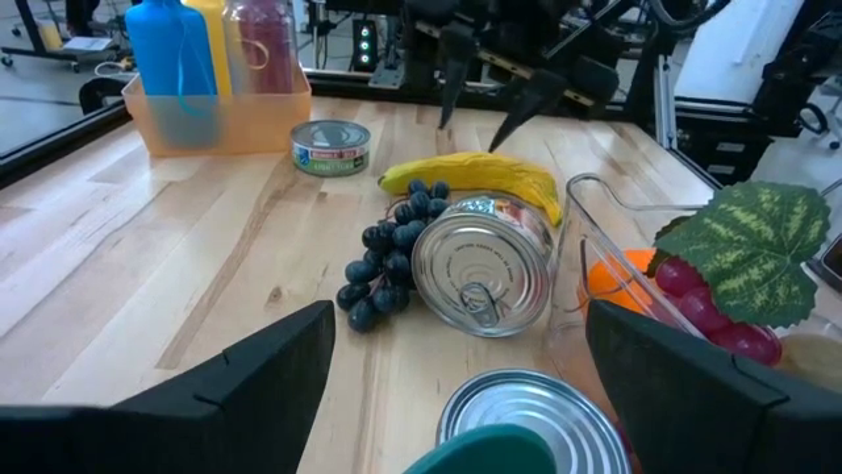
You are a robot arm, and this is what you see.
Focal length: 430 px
State the lateral offset of the small flat tin at pixel (329, 145) with respect to the gripper tips.
[A] 0.111 m to the left
[B] 0.111 m to the right
-> [A] 0.111 m to the left
To center the gripper on the tin can at pixel (486, 267), go left or right?
[A] right
[B] left
-> [A] right
What's the remaining forward stroke to the small flat tin at pixel (329, 145)?
[A] 0.689 m
[B] 0.357 m
-> [B] 0.357 m
Hey, is the banana at pixel (475, 171) within 0.2 m of your fingertips right now?
[A] No
[B] Yes
-> [A] No
what's the forward distance to the tin can at pixel (486, 267) from the fingertips along the gripper's axis
[A] 0.081 m
[B] 0.132 m
[C] 0.049 m
[D] 0.030 m
-> [B] 0.132 m
